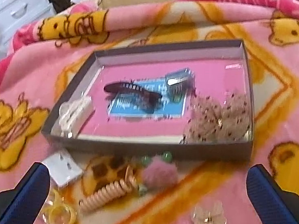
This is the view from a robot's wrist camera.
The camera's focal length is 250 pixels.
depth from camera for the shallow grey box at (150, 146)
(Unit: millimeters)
300 mm
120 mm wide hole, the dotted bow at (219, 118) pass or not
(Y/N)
Y
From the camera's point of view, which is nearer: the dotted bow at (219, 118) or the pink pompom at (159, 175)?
the pink pompom
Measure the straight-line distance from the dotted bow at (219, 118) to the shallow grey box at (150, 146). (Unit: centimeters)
9.7 cm
